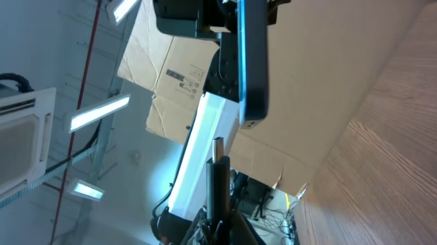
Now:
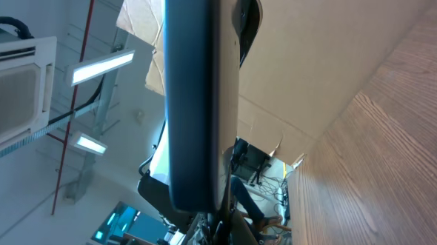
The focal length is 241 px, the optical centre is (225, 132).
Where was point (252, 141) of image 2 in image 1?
[254, 175]
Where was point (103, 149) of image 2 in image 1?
[100, 194]
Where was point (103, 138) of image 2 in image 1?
[100, 182]
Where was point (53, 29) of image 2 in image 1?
[52, 80]
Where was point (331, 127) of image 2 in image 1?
[330, 155]
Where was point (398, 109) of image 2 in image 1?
[391, 133]
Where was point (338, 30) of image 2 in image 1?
[324, 65]
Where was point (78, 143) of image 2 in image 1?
[75, 190]
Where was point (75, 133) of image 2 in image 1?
[72, 180]
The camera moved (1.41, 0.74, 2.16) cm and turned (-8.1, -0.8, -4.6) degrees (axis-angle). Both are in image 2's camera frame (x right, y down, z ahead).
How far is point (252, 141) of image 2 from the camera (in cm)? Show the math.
Same point in image 1: (254, 175)
Lens distortion: small
Corrected for the turn = (254, 175) rotated by (8.1, 0.8, 4.6) degrees = (255, 143)
Disparity in x = 255 − 252 = 3 px, too small to triangulate
Estimated depth ≈ 99.1 cm
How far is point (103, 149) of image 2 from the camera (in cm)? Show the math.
Same point in image 1: (100, 194)
Lens distortion: small
Corrected for the turn = (100, 194) rotated by (8.1, 0.8, 4.6) degrees = (104, 149)
Disparity in x = 104 − 103 = 1 px, too small to triangulate
Estimated depth ≈ 474.6 cm
